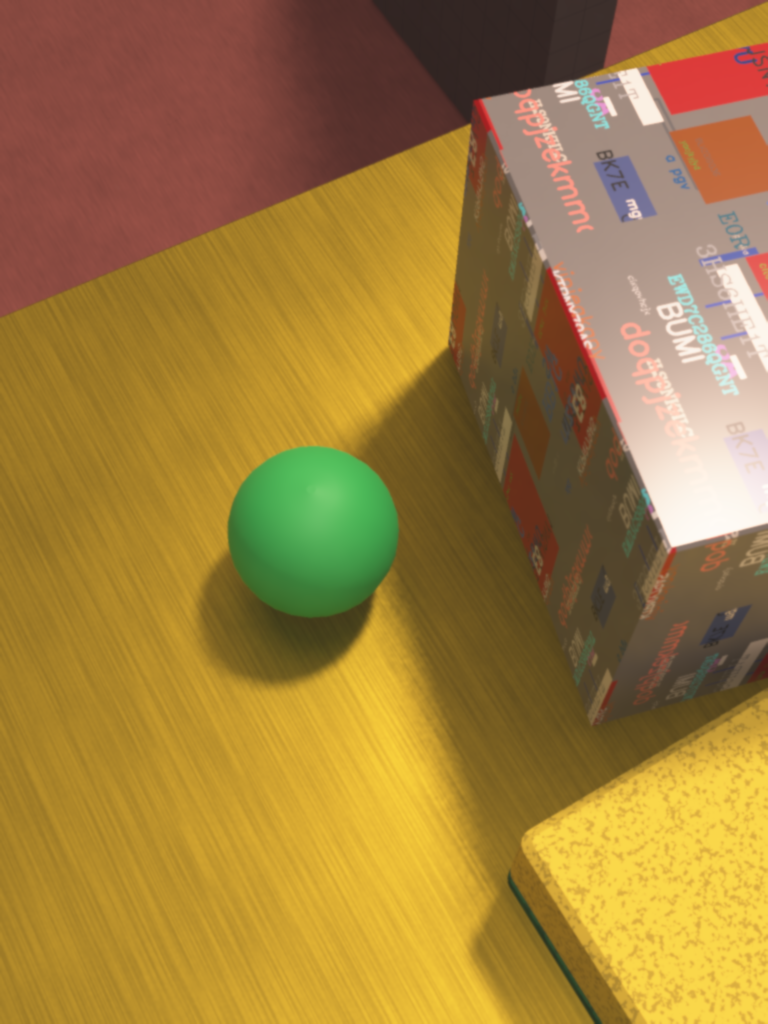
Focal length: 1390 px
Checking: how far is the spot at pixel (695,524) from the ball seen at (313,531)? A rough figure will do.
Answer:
91mm
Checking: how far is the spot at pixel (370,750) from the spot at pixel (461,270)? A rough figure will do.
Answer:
118mm
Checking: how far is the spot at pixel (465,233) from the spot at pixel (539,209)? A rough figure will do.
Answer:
49mm
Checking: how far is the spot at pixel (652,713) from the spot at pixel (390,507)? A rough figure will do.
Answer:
78mm
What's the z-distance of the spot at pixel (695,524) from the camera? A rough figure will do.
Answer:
246mm
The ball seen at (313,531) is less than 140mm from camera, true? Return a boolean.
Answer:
False
